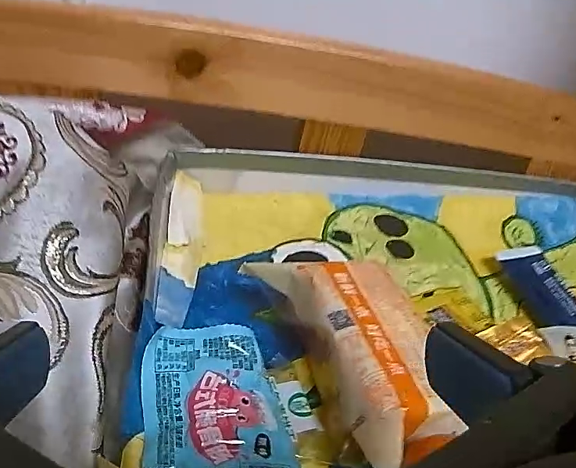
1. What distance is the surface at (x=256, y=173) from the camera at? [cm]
40.0 cm
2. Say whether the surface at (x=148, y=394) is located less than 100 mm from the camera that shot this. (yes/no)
no
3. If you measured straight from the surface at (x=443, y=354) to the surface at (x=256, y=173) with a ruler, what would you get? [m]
0.284 m
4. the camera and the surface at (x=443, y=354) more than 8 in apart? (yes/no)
no
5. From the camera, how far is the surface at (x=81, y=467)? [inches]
8.4 in
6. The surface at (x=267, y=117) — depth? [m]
0.386 m
